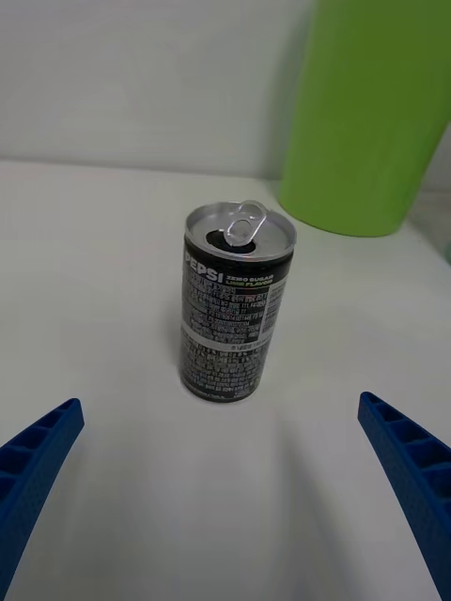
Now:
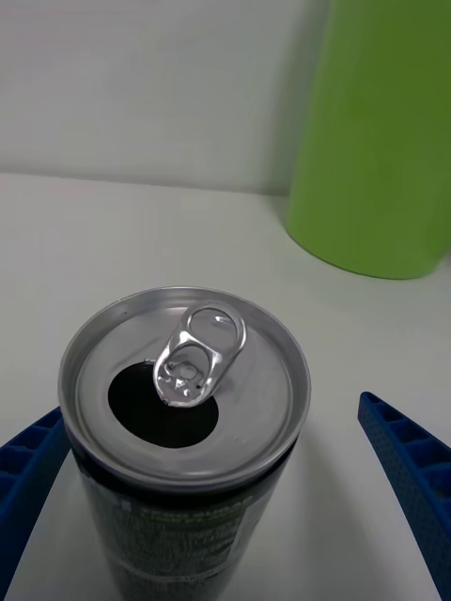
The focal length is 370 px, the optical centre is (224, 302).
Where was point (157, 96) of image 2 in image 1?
[174, 101]
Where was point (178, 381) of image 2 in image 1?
[236, 236]
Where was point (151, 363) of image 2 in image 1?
[222, 231]
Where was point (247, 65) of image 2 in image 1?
[245, 75]
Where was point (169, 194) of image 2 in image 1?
[185, 180]
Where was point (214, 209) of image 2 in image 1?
[222, 191]
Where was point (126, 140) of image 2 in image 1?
[149, 137]
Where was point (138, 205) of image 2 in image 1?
[162, 188]
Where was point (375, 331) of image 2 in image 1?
[348, 269]
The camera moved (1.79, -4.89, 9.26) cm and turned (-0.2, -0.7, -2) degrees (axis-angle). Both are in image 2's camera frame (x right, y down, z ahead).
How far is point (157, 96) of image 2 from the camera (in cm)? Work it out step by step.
Match in image 1: (174, 101)
Lens distortion: small
Corrected for the turn = (174, 101) rotated by (0.2, 0.7, 2) degrees = (186, 98)
Shift in x = 186 - 157 = 29 px
Pixels from centre = 186 - 224 = -38 px
Depth = (focal length · move right - pixels from centre · move ahead) / shift = (370 · 1.79 - (-38) · 9.26) / 29 = (662.3 - (-351.88)) / 29 = 1014.18 / 29 = 35.0 cm
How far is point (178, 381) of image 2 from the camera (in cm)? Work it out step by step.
Match in image 1: (236, 236)
Lens distortion: small
Corrected for the turn = (236, 236) rotated by (0.2, 0.7, 2) degrees = (243, 235)
Shift in y = 235 - 381 = -146 px
Pixels from centre = 235 - 302 = -67 px
Depth = (focal length · move down - pixels from centre · move ahead) / shift = (370 · (-4.89) - (-67) · 9.26) / (-146) = (-1809.3 - (-620.42)) / (-146) = -1188.88 / (-146) = 8.1 cm
